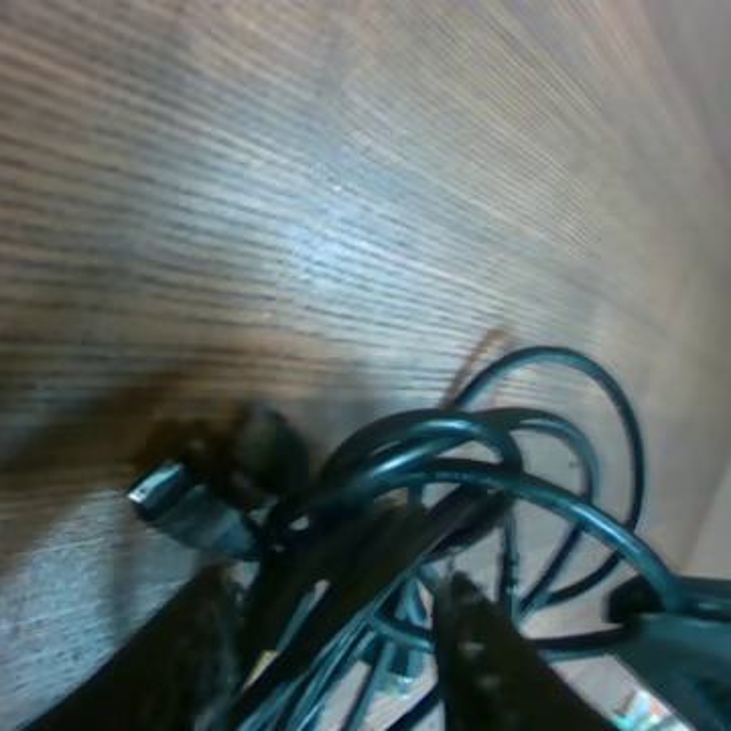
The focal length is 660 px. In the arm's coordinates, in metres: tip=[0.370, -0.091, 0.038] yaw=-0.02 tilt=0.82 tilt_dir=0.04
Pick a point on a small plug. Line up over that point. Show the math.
Small plug: pixel (163, 498)
Going straight down, the gripper lands at: (133, 459)
Error right in the image ≈ 0.003 m
Error up in the image ≈ -0.009 m
Image right, in the arm's axes = (cos(yaw), sin(yaw)) = (cos(-0.02), sin(-0.02)) = (1.000, -0.020)
Image up, in the arm's axes = (-sin(yaw), cos(yaw)) = (0.020, 1.000)
Move = error right × image right + error up × image up = 0.003 × (1.000, -0.020) + (-0.009) × (0.020, 1.000) = (0.003, -0.009) m
Goal = tip + move = (0.370, -0.091) + (0.003, -0.009) = (0.373, -0.100) m
Length of the move = √(0.003² + (-0.009)²) = 0.009 m
Lined up already (within 0.02 m)? 0.009 < 0.02, so yes
